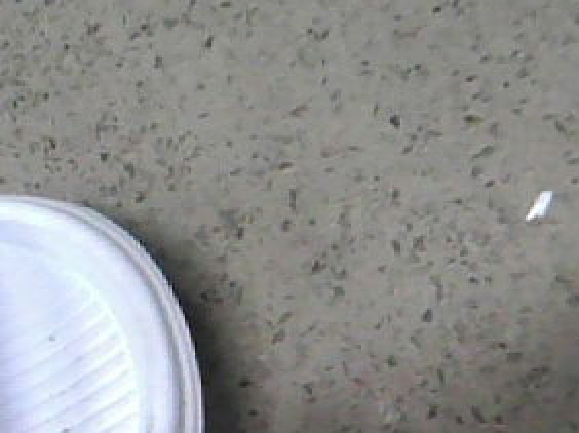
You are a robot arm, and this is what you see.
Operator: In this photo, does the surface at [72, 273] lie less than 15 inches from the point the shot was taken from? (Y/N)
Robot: Y
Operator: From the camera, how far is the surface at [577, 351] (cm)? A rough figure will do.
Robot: 19 centimeters
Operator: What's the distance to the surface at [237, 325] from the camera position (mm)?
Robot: 213 millimeters
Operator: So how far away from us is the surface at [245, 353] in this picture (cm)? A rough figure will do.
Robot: 21 centimeters
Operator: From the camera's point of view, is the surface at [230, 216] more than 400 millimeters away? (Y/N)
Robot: N
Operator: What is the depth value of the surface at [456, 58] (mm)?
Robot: 227 millimeters
